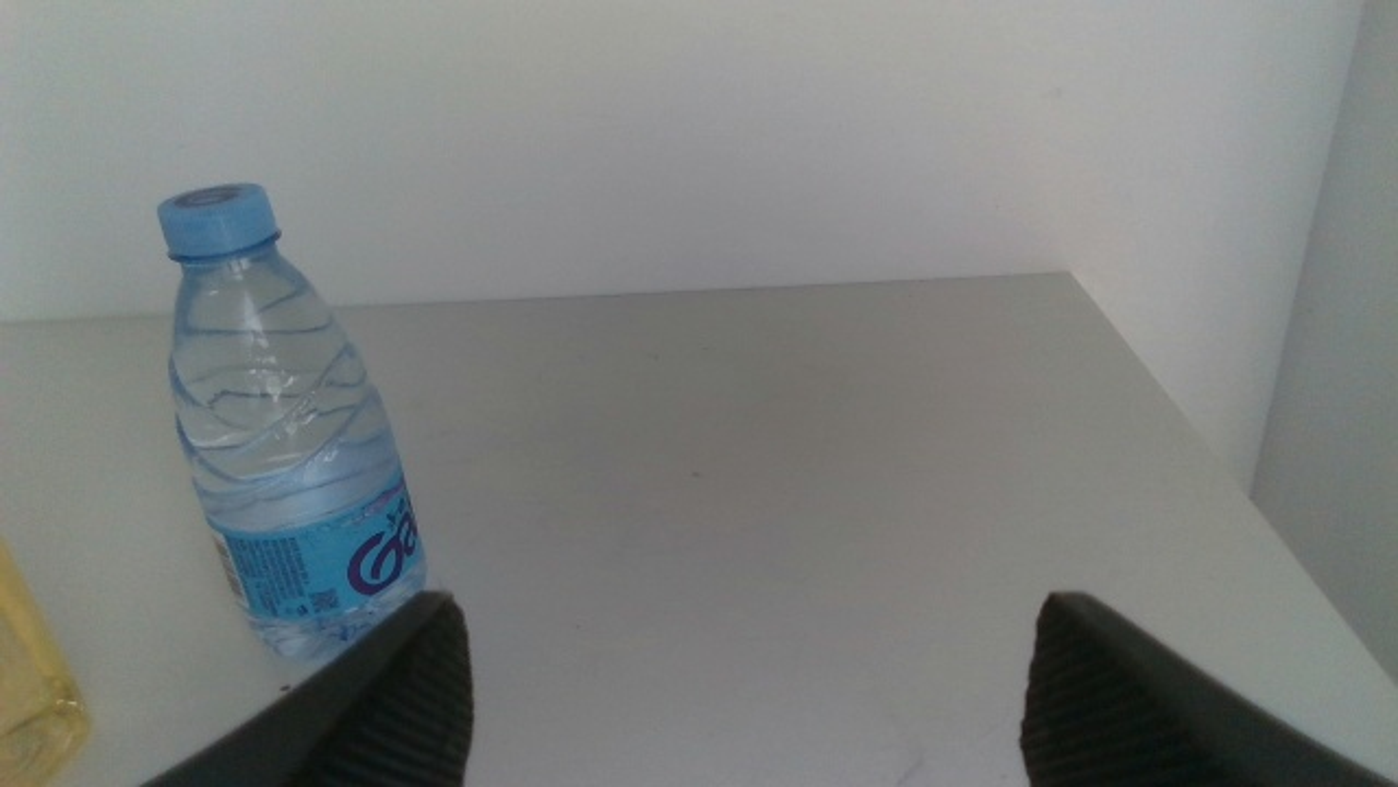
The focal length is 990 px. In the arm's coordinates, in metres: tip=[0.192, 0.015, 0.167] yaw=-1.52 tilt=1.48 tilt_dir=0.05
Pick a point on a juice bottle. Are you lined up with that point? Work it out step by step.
Juice bottle: pixel (27, 667)
Spot straight below the gripper: below the picture
Offset right in the picture ≈ -0.236 m
Offset up in the picture ≈ 0.162 m
Picture right, in the arm's axes = (cos(yaw), sin(yaw)) = (cos(-1.52), sin(-1.52)) = (0.051, -0.999)
Picture up, in the arm's axes = (-sin(yaw), cos(yaw)) = (0.999, 0.051)
Move = offset right × picture right + offset up × picture up = -0.236 × (0.051, -0.999) + 0.162 × (0.999, 0.051) = (0.150, 0.244) m
Goal = tip + move = (0.192, 0.015) + (0.150, 0.244) = (0.342, 0.259) m
Distance to move = √(0.150² + 0.244²) = 0.286 m
Lined up (within 0.02 m)? 0.286 ≥ 0.02, so no
